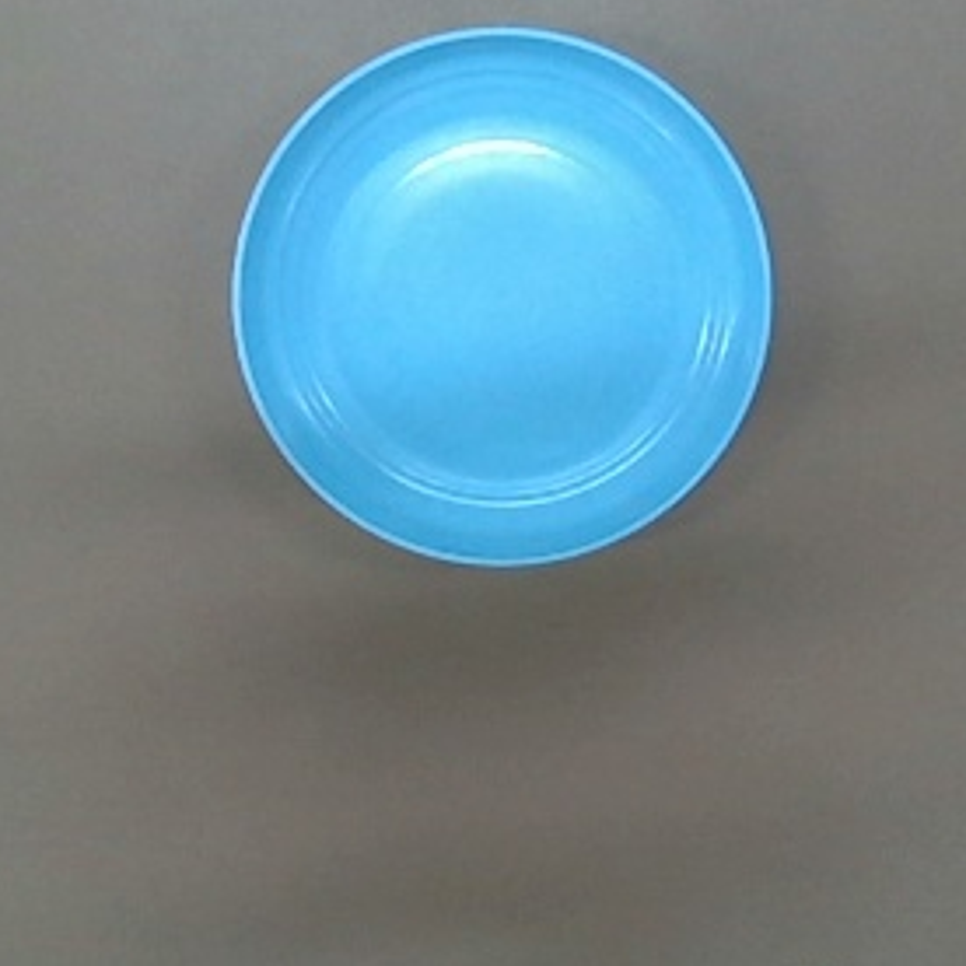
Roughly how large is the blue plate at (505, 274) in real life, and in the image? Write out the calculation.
Real size ≈ 19.7 cm
Opposite edges: (502, 29), (502, 565)
Apparent size = 565 - 29 = 536 px
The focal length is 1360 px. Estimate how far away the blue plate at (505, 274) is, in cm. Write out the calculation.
Distance from the camera = focal length · real size / apparent size = 1360 · 19.7 / 536 = 50.0 cm
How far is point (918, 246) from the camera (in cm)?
51.2
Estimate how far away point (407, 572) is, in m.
0.549
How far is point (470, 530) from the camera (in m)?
0.527
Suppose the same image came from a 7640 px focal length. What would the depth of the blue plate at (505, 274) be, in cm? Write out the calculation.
Distance from the camera = focal length · real size / apparent size = 7640 · 19.7 / 536 = 280.8 cm
